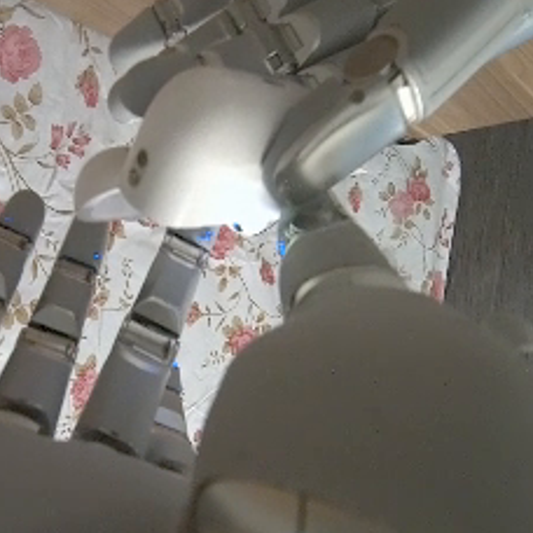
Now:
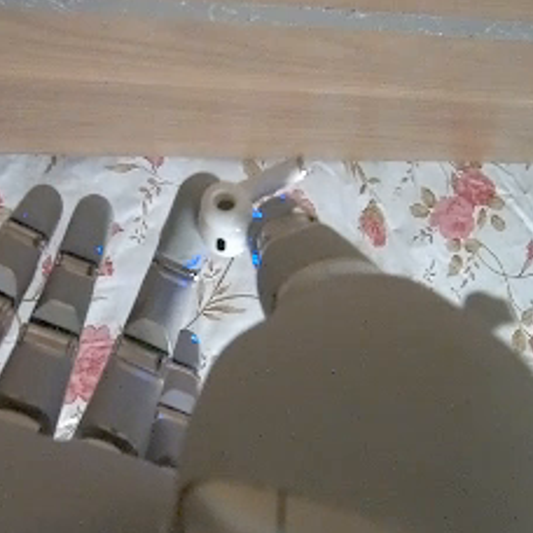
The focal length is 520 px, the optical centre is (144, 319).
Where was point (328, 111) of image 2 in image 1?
out of view
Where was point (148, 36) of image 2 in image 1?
out of view
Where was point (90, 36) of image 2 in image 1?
out of view
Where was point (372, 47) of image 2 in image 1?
out of view
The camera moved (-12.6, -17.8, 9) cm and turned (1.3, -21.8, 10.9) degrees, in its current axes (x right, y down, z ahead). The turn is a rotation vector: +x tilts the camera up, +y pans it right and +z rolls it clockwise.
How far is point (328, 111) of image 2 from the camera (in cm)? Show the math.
Match in image 1: out of view, so can't triangulate
Estimated depth ≈ 44.6 cm
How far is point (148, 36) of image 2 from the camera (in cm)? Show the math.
Match in image 1: out of view, so can't triangulate
Estimated depth ≈ 31.7 cm
